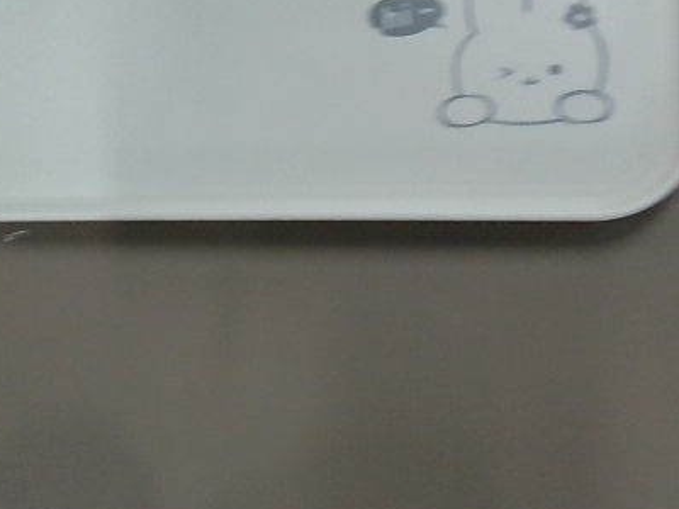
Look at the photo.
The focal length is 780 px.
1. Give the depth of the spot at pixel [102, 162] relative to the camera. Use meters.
0.319 meters
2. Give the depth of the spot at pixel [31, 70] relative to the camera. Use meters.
0.332 meters
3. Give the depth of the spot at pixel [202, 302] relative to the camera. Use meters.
0.303 meters
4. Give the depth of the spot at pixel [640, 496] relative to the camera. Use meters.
0.255 meters
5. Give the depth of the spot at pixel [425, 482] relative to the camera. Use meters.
0.274 meters
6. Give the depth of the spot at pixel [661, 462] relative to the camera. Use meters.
0.254 meters
